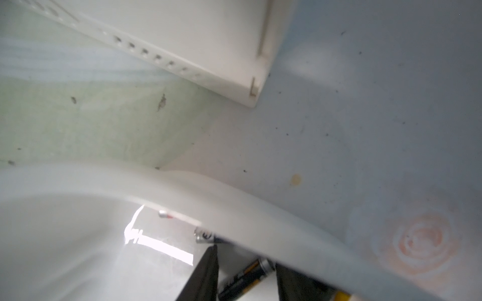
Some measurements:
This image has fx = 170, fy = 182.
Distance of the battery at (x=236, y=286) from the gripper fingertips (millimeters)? Roughly 20 millimeters
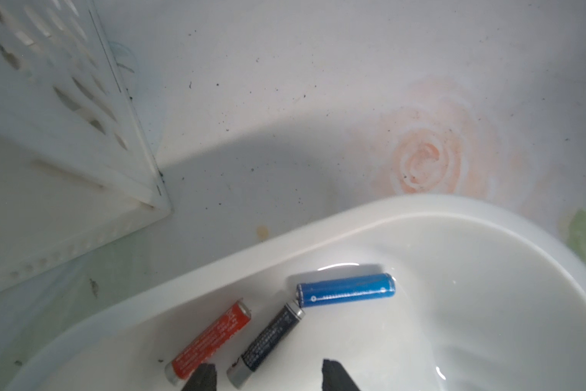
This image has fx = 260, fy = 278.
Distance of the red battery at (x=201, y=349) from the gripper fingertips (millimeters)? Roughly 33 millimeters
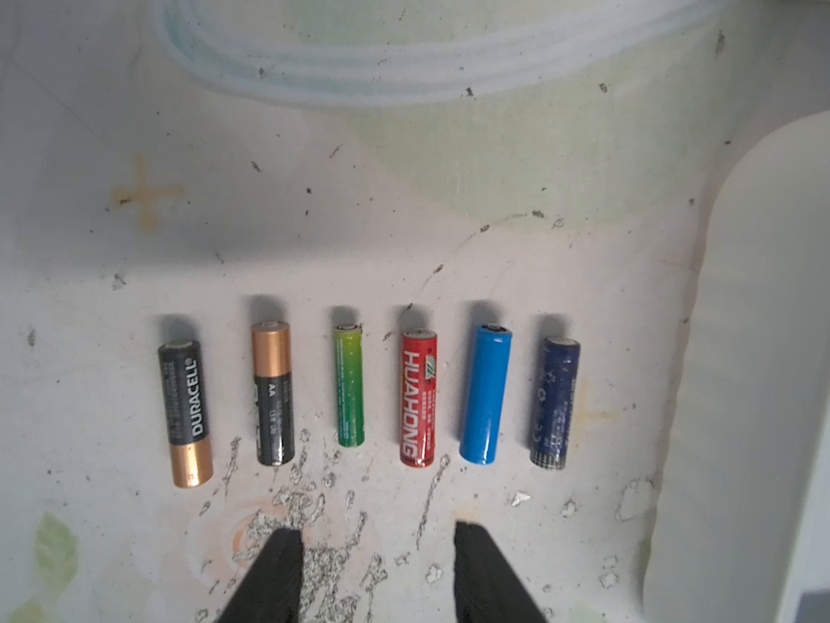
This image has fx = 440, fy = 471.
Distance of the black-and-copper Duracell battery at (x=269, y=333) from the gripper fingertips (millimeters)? Roughly 77 millimeters
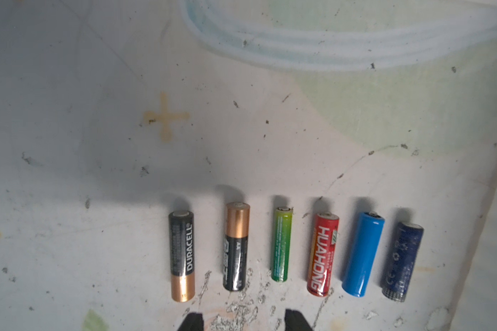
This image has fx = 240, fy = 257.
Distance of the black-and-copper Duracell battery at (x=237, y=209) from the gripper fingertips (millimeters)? Roughly 49 millimeters
